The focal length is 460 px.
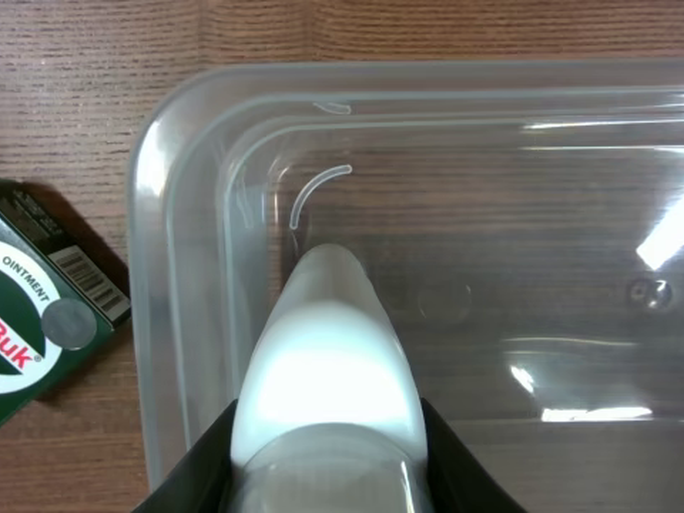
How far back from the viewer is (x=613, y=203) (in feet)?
0.573

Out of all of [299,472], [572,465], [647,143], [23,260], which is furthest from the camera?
[572,465]

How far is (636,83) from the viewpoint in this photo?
0.166 meters

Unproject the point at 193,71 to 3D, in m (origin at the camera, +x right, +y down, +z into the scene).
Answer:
(-0.053, -0.065, 0.162)

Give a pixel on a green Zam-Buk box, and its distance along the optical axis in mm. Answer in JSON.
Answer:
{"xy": [0, 302], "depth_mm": 151}

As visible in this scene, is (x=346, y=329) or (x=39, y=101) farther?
(x=39, y=101)

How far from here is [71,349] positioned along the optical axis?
156 mm

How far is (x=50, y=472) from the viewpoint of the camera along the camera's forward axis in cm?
19.2

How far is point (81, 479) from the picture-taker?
193 millimetres

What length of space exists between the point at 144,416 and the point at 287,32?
15.8 centimetres

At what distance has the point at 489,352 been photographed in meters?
0.186

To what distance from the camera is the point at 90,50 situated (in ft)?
0.524

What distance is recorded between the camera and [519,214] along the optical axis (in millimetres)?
175

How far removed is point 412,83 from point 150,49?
0.093 meters

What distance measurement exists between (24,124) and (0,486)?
0.151 m

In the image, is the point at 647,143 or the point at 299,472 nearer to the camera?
the point at 299,472

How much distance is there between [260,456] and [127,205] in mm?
127

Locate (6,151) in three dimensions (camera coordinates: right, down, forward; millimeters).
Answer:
(-123, -38, 166)
